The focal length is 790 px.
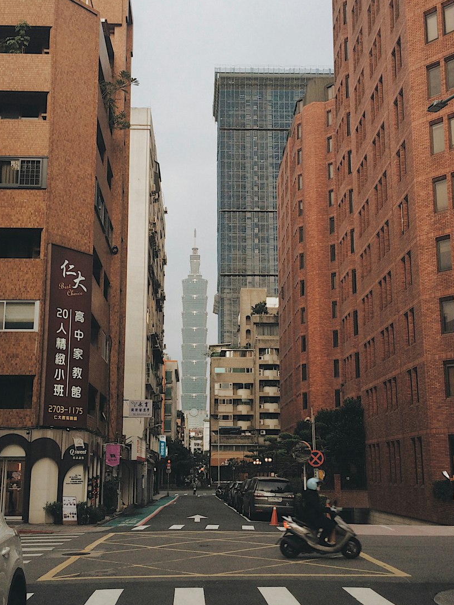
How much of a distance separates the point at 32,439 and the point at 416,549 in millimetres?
18477

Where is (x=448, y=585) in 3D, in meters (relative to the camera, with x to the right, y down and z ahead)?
(3.54, 4.51, 12.64)

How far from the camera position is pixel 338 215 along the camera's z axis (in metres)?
71.6

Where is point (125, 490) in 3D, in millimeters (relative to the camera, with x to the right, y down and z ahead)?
(-7471, 13853, 58100)

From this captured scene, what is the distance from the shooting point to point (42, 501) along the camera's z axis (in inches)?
1241

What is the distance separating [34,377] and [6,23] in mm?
16823

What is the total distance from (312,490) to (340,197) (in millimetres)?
56406

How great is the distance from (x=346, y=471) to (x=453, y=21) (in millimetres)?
33852

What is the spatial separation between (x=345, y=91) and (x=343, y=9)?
7186 mm

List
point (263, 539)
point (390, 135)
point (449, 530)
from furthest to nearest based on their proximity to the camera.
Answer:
point (390, 135) > point (449, 530) > point (263, 539)

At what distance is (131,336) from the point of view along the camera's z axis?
63.2 metres

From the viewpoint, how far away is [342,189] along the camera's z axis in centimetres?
6893

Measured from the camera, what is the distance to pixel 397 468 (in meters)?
45.0

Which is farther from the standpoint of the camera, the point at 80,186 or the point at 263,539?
the point at 80,186

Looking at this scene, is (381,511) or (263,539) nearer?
(263,539)

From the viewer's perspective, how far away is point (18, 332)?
32.9 m

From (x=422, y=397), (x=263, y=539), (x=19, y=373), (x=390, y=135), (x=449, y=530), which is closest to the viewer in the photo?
(x=263, y=539)

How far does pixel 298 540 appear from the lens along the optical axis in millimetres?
16068

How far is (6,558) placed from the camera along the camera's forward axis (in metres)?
6.78

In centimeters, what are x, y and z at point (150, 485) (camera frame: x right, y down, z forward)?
(-690, 1640, 7070)

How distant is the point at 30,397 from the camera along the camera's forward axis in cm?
3411

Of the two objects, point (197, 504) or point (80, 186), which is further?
point (197, 504)

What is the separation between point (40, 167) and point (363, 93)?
28841mm
